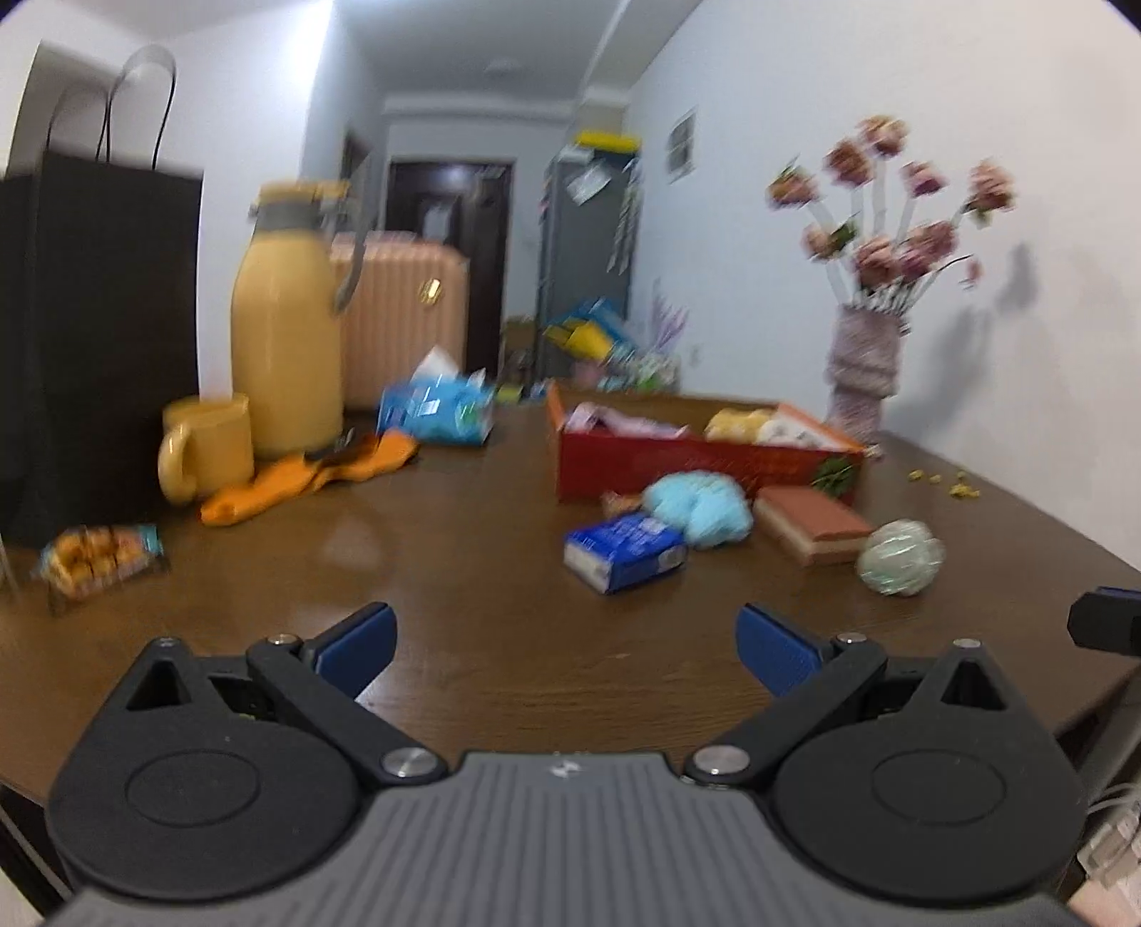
**Question:** How far is the light blue fluffy toy at x=703, y=508 from where the picture was taken? I need it in centimetres. Just the number.
**Answer:** 43.1

**Question:** How far is the flower vase at x=863, y=364 from where the picture was taken? I need it in centimetres. Just the number.
**Answer:** 78.5

**Question:** How far is the brown-and-cream sponge block at x=814, y=525 from where the picture was taken? I need it in centimetres. Just the number.
**Answer:** 40.9

**Question:** How far is the yellow jug at x=289, y=336 from where the picture was taken? I need it in centimetres. Just the number.
**Answer:** 50.7

**Question:** How far is the blue tissue pack at x=626, y=553 from where the picture was taken? I need it in centimetres. Just the number.
**Answer:** 35.3

**Question:** How far is the orange cloth at x=307, y=478 from where the picture was taken? I need it in centimetres. Just the number.
**Answer:** 46.7

**Question:** From the yellow jug at x=289, y=336, how far is the flower vase at x=863, y=364? I need it in centimetres. Just the number.
**Answer:** 84.6

**Question:** Estimate the distance from the camera to the red cardboard box at x=683, y=462. I need it in centimetres. Just the number.
**Answer:** 48.3

